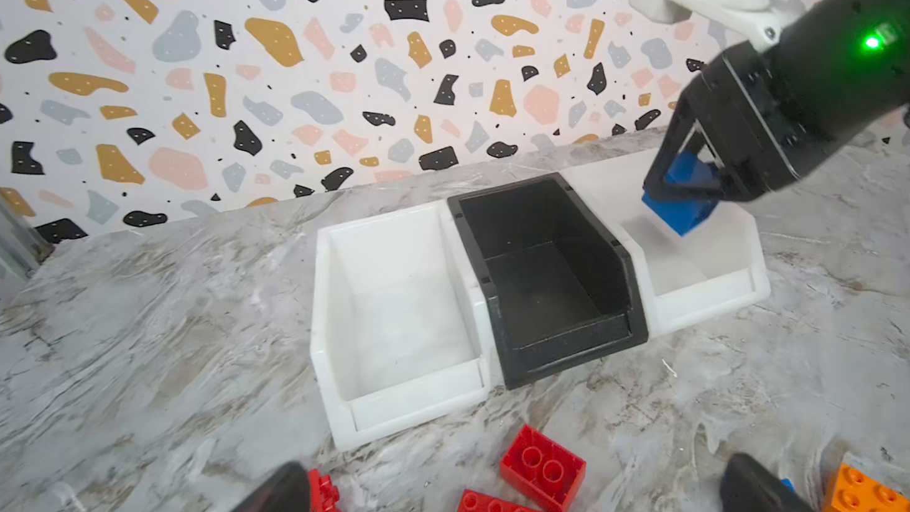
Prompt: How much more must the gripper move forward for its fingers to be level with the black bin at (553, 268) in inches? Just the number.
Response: 12.7

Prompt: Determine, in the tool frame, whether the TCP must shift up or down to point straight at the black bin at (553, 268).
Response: down

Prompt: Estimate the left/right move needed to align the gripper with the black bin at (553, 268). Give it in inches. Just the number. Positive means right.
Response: 1.8

